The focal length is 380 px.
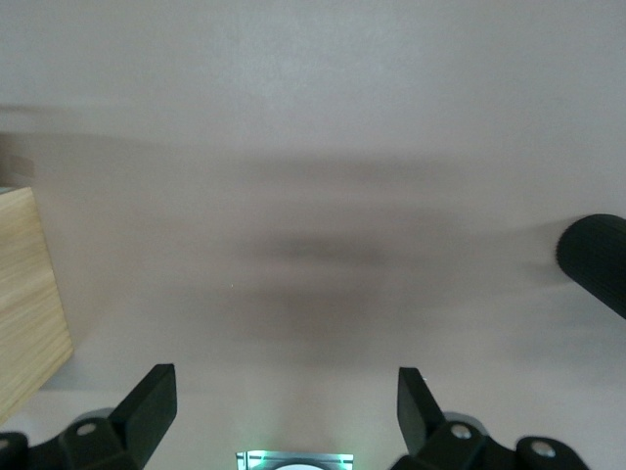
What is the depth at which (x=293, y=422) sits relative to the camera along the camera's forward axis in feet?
1.992

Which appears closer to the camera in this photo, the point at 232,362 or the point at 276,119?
the point at 276,119

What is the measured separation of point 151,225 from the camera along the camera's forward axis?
1.614 feet

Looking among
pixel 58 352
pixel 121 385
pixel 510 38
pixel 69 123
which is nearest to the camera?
pixel 510 38

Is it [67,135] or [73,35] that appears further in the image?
[67,135]

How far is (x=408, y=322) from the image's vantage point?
1.762ft

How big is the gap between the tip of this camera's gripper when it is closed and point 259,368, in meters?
0.436

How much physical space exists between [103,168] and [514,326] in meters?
0.591

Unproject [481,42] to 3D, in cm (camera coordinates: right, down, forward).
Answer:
(18.2, -21.2, 41.0)

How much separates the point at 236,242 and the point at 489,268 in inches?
13.38

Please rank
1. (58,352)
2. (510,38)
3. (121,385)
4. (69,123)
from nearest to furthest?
(510,38), (69,123), (58,352), (121,385)

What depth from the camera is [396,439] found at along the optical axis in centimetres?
61.6

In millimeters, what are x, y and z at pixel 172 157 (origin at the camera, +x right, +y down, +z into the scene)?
(-174, -97, 460)

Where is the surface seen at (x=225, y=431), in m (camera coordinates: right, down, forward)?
(-0.148, 0.319, 0.617)

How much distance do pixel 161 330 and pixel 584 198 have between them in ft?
1.956

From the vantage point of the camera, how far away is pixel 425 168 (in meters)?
0.460

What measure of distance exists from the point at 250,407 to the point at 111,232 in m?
0.339

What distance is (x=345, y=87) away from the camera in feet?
1.408

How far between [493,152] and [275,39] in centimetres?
28.5

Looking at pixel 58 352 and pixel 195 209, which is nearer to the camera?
pixel 195 209

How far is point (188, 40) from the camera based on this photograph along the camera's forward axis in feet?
1.360

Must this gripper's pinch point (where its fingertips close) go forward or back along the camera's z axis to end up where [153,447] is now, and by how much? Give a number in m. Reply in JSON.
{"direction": "back", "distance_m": 0.033}

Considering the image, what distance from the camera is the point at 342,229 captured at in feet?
1.605

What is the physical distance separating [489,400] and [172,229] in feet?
1.760

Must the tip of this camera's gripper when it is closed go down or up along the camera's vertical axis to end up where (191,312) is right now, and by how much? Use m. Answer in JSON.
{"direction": "down", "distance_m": 0.049}

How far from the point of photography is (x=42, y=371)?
50.9 cm

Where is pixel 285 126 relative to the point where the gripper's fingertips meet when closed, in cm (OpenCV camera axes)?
(-2.5, -18.9, 28.2)
